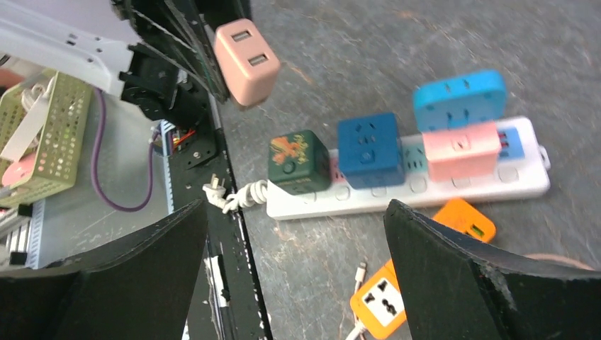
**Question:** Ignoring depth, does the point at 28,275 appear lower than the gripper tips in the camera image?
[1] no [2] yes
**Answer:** 2

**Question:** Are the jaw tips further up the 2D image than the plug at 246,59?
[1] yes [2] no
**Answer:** 2

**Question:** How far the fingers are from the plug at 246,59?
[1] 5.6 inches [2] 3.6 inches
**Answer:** 2

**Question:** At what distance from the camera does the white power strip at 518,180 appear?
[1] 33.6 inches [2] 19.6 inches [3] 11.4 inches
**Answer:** 3

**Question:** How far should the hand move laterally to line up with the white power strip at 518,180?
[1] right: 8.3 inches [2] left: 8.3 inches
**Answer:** 1

